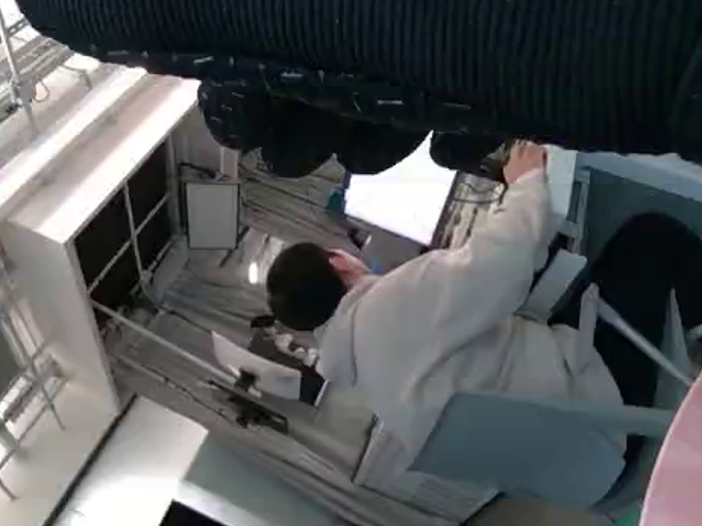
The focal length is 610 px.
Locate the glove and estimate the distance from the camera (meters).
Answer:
[420,3], 0.065 meters

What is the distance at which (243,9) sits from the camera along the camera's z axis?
0.232 feet

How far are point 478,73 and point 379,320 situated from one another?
107.3 centimetres

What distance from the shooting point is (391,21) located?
66 millimetres

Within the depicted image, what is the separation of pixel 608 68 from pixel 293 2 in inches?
1.36

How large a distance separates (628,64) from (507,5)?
13mm

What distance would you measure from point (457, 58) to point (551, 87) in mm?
10

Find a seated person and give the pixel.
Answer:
(451, 322)

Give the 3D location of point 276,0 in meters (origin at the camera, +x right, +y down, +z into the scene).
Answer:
(-0.009, -0.031, 0.069)

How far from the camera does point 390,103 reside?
0.074 meters

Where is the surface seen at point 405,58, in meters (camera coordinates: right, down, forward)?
(0.006, -0.023, 0.068)

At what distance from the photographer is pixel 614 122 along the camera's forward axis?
0.067 m

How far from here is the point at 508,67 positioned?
66 mm

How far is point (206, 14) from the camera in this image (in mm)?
72

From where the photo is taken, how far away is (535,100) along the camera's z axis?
68mm

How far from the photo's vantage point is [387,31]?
6.7 centimetres
